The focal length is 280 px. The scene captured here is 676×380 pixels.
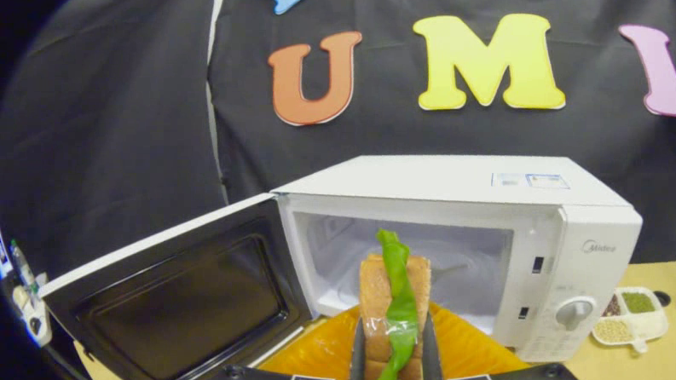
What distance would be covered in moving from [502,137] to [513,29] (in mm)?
316

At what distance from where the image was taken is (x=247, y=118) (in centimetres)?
82.0

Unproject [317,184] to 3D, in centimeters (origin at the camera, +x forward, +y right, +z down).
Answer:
(38.9, -3.0, -0.9)

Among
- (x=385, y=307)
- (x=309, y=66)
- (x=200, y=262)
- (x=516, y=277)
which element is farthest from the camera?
(x=309, y=66)

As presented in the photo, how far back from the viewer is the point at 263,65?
730 millimetres

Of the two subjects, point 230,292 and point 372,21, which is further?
point 372,21

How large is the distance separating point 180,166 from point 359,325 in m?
0.945

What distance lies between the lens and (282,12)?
65.8 cm

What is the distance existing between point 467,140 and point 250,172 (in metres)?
0.652

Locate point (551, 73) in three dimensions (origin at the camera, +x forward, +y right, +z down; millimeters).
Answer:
(418, 458, -309)

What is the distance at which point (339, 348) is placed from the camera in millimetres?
91

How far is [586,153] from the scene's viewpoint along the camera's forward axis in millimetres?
409

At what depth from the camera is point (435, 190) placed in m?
0.282

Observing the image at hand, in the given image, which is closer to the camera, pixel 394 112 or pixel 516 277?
pixel 516 277

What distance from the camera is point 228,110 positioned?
82.5 centimetres

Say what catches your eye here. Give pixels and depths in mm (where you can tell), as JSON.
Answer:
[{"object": "white microwave", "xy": [468, 184], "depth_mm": 289}, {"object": "wooden table", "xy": [673, 373]}]

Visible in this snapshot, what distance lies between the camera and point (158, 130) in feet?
2.650

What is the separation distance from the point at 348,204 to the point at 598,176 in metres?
0.572
